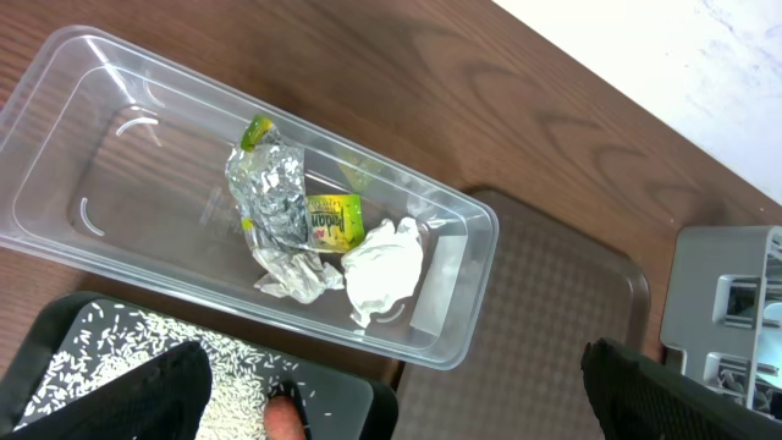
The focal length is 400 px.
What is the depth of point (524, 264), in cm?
44.8
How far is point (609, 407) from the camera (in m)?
0.086
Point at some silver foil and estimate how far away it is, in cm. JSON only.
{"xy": [264, 171], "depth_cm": 27.4}
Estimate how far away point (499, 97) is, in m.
0.458
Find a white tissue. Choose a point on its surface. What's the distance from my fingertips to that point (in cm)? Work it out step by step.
Where the fingertips would meet: pixel (389, 361), depth ≈ 9.5 cm
White tissue: pixel (381, 264), depth ≈ 35.2 cm
Ahead = object depth - fingertip depth = 35.2 - 9.5 = 25.7 cm
Right of the fingertips ≈ -1.0 cm
Down from the fingertips ≈ 0.5 cm
Total distance = √(ahead² + right² + down²) = √(25.7² + (-1.0)² + 0.5²) = 25.7 cm
